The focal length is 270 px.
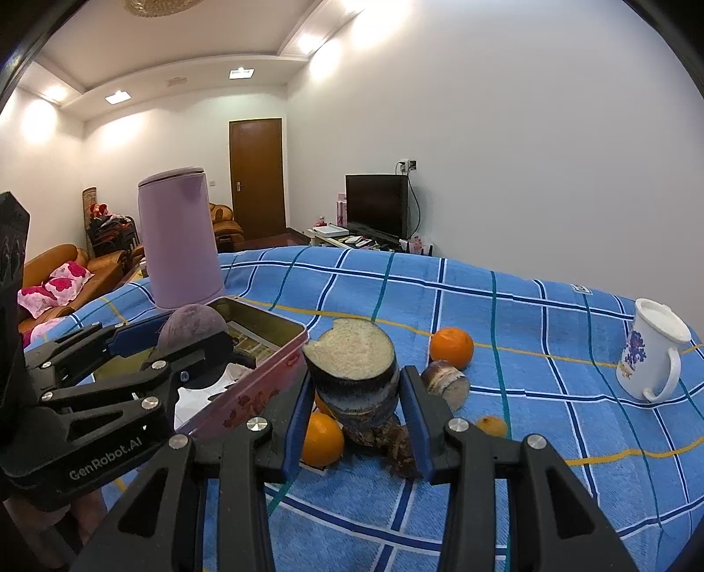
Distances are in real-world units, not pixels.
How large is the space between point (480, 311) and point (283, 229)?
446.1 centimetres

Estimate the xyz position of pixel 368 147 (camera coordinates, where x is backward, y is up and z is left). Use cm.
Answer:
(-203.0, 132.6, -11.7)

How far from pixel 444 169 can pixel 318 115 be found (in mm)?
2102

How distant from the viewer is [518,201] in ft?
3.616

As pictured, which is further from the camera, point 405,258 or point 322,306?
point 405,258

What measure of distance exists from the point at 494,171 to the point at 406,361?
135.2 centimetres

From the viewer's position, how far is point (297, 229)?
402.2cm

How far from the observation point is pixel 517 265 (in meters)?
1.208

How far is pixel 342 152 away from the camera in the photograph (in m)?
2.406

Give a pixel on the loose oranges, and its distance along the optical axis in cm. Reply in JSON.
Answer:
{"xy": [324, 437], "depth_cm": 16.2}

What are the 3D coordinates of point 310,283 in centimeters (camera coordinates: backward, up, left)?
(-39.7, 3.0, 6.6)

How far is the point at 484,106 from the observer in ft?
3.455

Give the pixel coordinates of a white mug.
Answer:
(651, 360)

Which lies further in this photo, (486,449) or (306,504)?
(306,504)

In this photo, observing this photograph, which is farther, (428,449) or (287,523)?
(287,523)

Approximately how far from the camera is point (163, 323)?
0.476ft

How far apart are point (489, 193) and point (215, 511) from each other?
155.6 centimetres

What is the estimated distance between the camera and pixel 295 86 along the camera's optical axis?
304.7cm

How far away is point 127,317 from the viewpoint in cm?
34.6
